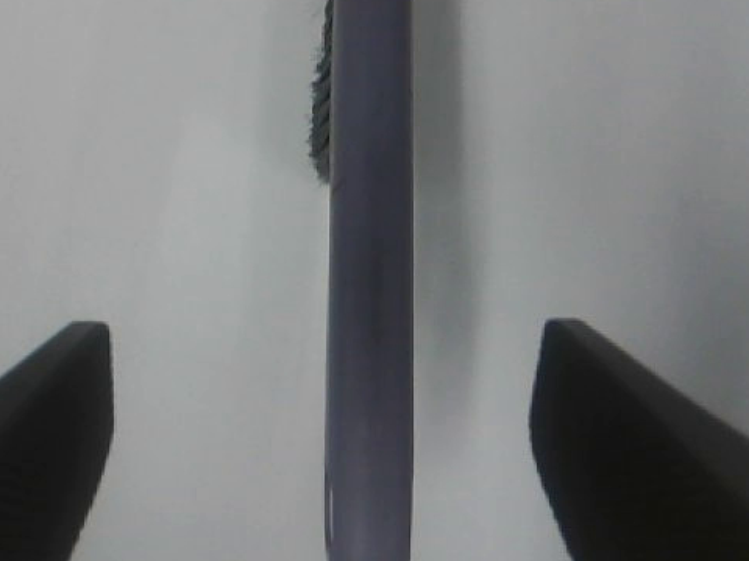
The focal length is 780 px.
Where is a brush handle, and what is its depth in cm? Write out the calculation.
Location: (369, 296)
Opposite edges: (331, 201), (412, 201)
Size in pixels = 412 - 331 = 81 px
True size ~ 2.7 cm
Distance from the camera = focal length * true size / size in pixels = 780 * 2.7 / 81 = 26.0 cm
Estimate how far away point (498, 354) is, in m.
0.380
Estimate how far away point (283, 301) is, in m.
0.382
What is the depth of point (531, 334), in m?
0.380
